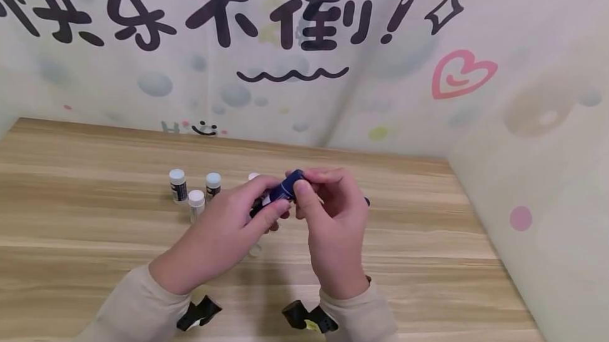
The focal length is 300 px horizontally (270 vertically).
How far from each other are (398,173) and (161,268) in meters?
0.583

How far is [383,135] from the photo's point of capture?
74.6 centimetres

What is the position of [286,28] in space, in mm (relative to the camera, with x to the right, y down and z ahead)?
(-28, -247, 464)

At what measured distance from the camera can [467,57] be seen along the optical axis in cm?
58.2

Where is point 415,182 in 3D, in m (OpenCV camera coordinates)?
(0.262, 0.030, 0.720)

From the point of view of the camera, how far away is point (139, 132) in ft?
2.128

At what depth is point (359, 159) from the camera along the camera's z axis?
2.370 feet

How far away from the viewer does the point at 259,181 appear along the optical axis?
326 mm

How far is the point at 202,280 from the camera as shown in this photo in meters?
0.287

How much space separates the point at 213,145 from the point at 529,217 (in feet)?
2.143

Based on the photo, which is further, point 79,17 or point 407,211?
point 407,211

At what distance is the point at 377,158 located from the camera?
0.743 m

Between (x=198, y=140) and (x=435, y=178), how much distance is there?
1.896 ft

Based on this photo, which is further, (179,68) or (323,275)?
(179,68)

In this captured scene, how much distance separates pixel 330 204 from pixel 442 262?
1.236ft

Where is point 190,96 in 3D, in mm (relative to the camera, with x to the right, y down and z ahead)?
(-223, -162, 575)

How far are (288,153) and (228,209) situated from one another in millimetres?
413

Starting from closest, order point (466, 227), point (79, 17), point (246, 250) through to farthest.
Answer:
1. point (246, 250)
2. point (79, 17)
3. point (466, 227)

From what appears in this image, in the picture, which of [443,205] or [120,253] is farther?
[443,205]

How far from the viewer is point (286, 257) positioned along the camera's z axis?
0.519m

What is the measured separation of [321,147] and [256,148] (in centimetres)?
16.0

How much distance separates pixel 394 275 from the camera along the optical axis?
54.6 centimetres

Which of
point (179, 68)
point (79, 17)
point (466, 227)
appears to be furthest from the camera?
point (466, 227)
